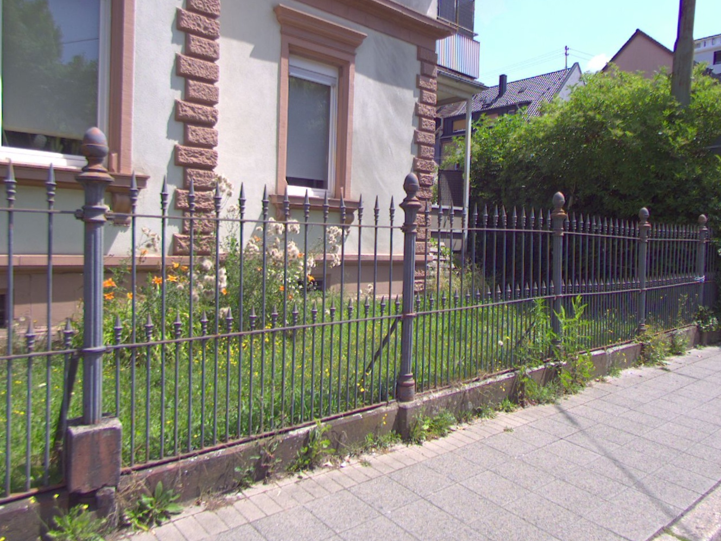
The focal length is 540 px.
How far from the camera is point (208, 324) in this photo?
5212mm

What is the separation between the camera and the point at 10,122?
16.5 ft

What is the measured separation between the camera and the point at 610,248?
10.0 meters

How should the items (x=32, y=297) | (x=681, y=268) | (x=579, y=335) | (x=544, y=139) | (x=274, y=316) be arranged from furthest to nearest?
1. (x=544, y=139)
2. (x=681, y=268)
3. (x=579, y=335)
4. (x=274, y=316)
5. (x=32, y=297)

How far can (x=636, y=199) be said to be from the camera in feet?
29.7

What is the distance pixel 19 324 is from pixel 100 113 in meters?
2.16

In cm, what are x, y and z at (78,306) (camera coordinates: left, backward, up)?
(277, -524, -34)

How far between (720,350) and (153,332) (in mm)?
7143

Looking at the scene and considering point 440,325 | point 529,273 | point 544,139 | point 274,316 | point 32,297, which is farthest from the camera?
point 529,273

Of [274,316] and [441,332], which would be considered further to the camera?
[441,332]

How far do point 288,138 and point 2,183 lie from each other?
413cm

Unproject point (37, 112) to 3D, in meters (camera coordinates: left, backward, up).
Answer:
(3.17, -5.17, 1.49)

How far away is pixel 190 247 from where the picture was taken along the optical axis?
5941mm

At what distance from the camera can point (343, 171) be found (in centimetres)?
842

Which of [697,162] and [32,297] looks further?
[697,162]

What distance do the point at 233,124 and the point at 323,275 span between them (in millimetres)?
2563

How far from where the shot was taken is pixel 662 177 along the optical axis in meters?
8.73

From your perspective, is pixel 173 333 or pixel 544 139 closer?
pixel 173 333

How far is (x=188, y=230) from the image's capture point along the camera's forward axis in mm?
5910

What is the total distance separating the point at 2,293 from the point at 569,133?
8970 millimetres

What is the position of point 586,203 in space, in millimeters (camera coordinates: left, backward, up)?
(-4488, -10780, 1282)

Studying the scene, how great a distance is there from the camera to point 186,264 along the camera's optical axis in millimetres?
5183

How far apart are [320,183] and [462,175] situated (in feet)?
12.8
